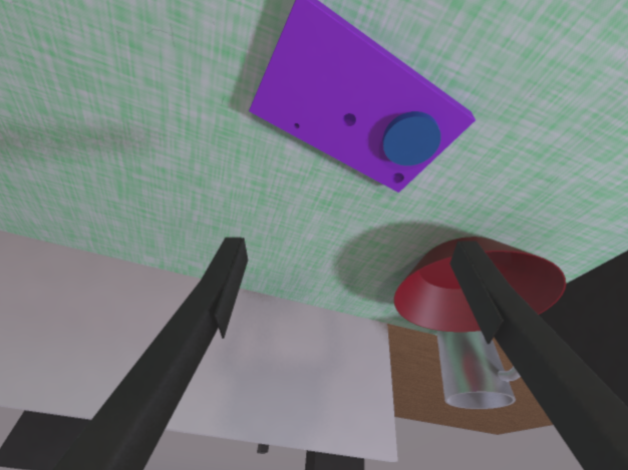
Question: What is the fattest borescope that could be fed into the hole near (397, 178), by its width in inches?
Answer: 0.4

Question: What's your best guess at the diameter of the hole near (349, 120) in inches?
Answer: 0.4

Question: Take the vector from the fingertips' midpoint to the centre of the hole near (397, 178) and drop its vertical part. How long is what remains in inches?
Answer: 2.6

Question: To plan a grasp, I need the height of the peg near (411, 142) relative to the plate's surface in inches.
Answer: 0.3

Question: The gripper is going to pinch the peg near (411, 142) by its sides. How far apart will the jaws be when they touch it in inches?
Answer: 1.5

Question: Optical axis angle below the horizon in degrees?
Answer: 41

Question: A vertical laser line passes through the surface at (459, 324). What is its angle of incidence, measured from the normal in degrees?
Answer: 53

